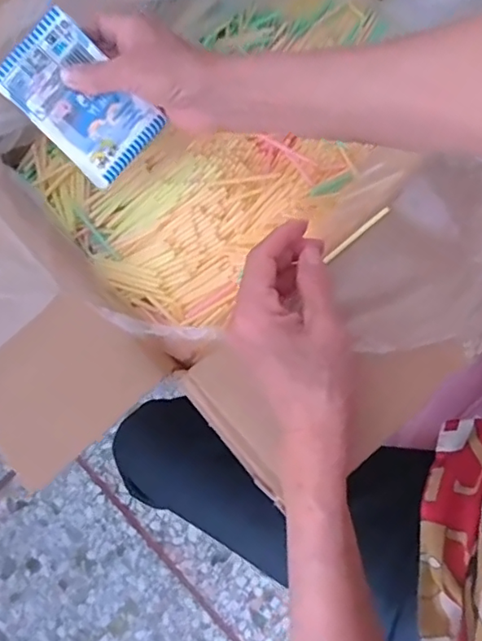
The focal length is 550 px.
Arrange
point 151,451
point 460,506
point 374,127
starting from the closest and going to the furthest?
point 374,127 → point 460,506 → point 151,451

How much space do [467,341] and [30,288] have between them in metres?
0.31

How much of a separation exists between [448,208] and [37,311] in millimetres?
305

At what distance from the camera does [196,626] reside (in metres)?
1.04

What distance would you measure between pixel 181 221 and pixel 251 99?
129mm

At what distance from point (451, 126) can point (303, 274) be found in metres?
0.12

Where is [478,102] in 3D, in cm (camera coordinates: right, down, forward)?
(12.7, -11.7, 29.2)

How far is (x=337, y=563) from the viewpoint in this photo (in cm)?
30.1

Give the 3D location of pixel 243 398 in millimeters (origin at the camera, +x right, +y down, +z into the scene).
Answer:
(1, 56, 396)

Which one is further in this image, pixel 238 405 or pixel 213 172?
pixel 213 172

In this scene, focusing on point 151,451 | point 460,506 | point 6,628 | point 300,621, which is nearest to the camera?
point 300,621

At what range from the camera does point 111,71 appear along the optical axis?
37.4 centimetres

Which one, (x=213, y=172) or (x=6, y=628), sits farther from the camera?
(x=6, y=628)

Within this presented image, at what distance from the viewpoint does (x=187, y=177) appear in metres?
0.46

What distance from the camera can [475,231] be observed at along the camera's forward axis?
0.38 m

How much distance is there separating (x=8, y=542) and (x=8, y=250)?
87.3 centimetres

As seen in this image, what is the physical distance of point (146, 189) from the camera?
46.4cm

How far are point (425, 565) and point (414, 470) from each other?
0.10 meters

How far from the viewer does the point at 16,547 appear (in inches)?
42.13

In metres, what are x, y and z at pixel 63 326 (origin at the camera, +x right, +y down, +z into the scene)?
(-0.131, 0.004, 0.404)

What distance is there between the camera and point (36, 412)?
39.5cm

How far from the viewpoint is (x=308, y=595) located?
303 millimetres
